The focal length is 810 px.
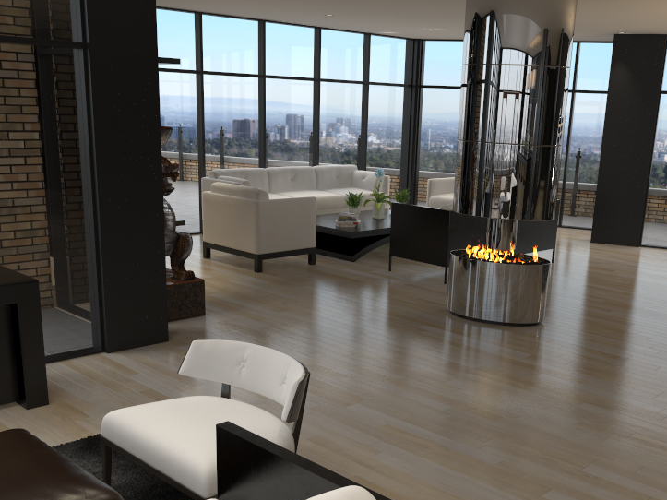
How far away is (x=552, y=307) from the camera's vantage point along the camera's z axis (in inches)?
293

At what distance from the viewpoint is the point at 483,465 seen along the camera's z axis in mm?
4038

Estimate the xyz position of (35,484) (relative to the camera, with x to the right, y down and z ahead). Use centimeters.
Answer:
(-101, 79, 274)

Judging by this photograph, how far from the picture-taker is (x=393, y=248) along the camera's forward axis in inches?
347

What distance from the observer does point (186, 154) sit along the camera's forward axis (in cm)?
1076

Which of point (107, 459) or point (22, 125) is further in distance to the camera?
point (22, 125)

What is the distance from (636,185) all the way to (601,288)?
3151mm

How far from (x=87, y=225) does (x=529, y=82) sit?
3.44 m

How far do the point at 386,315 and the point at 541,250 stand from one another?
3.22 metres

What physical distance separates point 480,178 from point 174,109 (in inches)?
202

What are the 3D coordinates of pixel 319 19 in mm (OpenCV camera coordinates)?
(-161, -2913, 10873)

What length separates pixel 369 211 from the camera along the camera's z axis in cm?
1103

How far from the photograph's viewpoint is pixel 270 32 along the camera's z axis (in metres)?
11.4

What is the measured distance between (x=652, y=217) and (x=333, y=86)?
4.91 meters

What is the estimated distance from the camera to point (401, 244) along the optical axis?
8719 mm

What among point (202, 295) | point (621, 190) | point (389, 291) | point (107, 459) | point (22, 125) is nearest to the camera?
point (107, 459)

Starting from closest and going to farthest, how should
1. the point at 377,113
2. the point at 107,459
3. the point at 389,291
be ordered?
the point at 107,459
the point at 389,291
the point at 377,113

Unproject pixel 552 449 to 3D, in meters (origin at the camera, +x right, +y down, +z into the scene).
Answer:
(1.18, 1.07, 4.24)

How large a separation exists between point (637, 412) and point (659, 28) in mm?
6523

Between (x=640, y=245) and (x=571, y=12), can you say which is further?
(x=640, y=245)

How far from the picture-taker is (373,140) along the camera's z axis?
42.7 feet

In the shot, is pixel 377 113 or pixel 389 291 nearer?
pixel 389 291

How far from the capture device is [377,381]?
5293 millimetres
